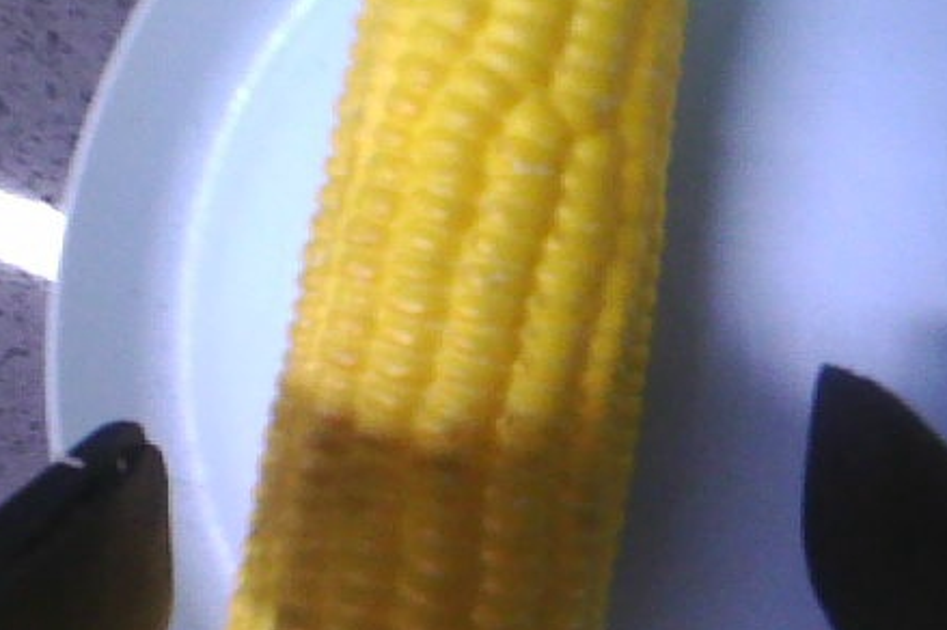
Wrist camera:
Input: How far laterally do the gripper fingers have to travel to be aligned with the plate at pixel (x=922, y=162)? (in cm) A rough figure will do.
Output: 5 centimetres to the right
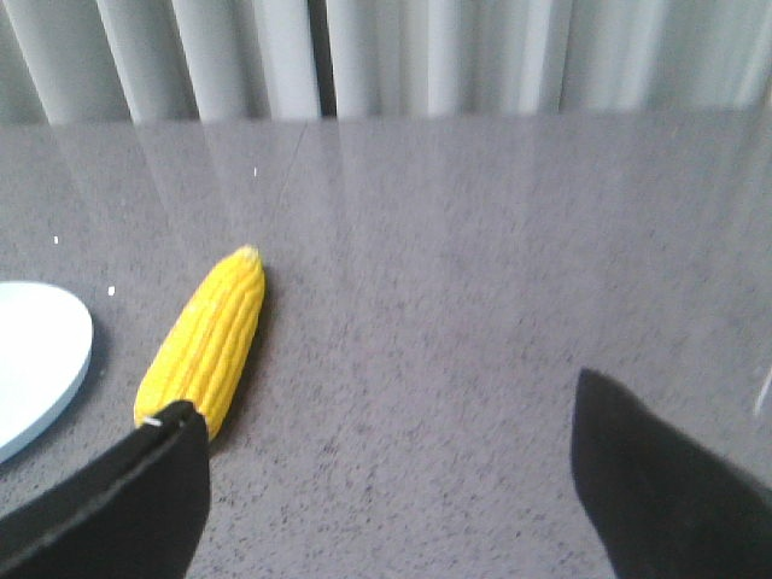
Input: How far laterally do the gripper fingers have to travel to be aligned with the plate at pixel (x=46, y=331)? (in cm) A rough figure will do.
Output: 25 centimetres to the left
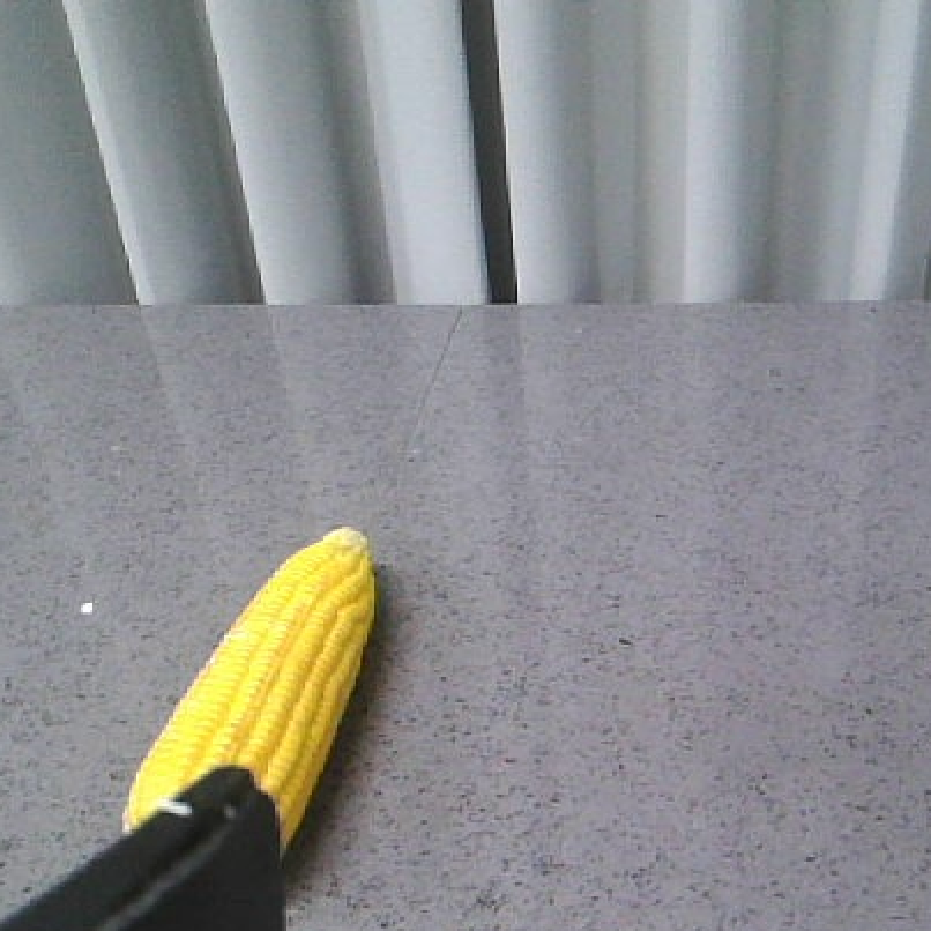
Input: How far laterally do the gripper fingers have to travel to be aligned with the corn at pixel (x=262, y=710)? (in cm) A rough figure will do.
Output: 12 centimetres to the left
